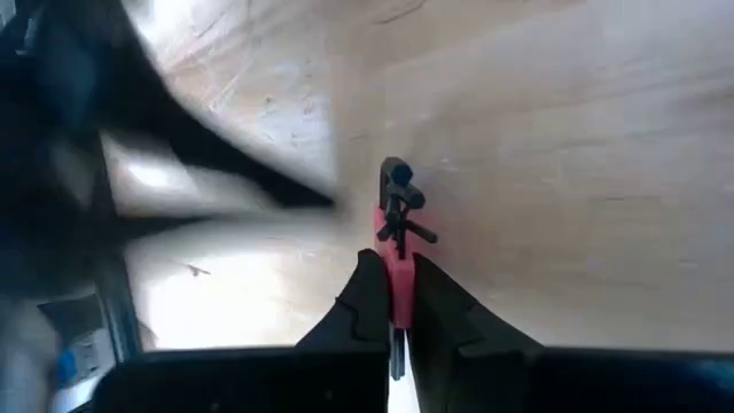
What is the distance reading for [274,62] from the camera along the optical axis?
128mm

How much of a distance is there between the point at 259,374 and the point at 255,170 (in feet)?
0.302

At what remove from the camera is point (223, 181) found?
0.117 meters

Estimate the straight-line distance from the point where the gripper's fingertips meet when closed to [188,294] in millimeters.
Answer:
146

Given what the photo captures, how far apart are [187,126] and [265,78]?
38 millimetres

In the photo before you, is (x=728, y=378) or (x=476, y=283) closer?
(x=728, y=378)

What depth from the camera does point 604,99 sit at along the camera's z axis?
0.069 meters

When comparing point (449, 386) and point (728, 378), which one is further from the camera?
point (449, 386)

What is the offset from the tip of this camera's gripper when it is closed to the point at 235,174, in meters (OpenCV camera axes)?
(-0.051, -0.029, 0.007)

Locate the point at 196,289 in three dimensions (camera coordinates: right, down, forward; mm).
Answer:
(-89, 44, 196)

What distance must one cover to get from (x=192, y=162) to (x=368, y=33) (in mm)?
62

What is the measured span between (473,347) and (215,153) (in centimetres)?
8.9

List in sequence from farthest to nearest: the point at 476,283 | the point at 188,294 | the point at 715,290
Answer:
the point at 188,294, the point at 476,283, the point at 715,290

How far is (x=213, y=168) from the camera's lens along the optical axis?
112mm

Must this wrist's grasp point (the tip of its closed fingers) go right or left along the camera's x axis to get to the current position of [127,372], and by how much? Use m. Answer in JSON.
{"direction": "left", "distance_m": 0.033}

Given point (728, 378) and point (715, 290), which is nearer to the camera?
point (728, 378)

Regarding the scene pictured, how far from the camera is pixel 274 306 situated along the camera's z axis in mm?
151

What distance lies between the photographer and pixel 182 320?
0.215 m

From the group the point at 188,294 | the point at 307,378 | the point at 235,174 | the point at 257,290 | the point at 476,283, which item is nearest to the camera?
the point at 307,378

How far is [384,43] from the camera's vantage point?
0.321ft

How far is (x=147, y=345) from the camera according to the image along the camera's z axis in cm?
25.0

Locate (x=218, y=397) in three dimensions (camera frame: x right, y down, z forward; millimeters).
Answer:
(-15, 19, 37)

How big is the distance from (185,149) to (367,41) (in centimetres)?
5.9

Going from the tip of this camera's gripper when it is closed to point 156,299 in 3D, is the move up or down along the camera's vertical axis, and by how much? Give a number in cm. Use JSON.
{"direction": "down", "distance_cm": 4.1}

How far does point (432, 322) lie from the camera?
0.073 metres

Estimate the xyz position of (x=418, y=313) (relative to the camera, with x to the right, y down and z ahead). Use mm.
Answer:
(12, 24, 83)

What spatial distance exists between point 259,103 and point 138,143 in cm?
4.7
